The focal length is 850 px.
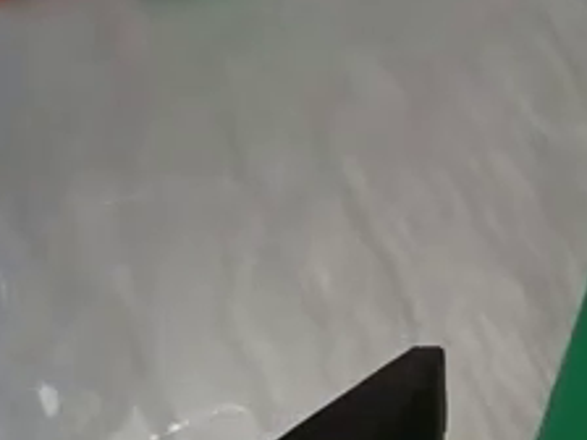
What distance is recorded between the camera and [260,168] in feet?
0.685

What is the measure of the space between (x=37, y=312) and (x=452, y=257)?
0.292 ft

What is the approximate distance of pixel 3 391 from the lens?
18.5 centimetres

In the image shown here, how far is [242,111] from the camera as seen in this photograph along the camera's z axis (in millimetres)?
223

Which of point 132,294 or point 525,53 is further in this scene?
point 525,53

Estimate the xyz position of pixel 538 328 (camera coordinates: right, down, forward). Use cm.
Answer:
(4.9, 2.2, 16.3)

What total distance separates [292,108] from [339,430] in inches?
5.80

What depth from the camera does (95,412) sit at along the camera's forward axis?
0.579 ft

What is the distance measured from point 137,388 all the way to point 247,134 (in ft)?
0.229

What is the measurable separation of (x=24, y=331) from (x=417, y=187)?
0.291 feet

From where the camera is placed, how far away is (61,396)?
181 millimetres

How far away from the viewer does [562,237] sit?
0.176 meters

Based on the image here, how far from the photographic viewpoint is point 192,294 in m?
0.190

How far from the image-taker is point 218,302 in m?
0.186

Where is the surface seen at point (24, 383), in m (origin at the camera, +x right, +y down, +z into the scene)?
(-0.052, 0.033, 0.185)

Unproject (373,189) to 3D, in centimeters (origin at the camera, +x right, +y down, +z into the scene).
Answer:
(1.9, -0.7, 19.7)

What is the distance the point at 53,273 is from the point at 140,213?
2.2 centimetres

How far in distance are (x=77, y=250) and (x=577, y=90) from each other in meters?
0.123

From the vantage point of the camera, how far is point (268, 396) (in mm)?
169

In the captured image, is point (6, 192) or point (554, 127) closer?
point (554, 127)
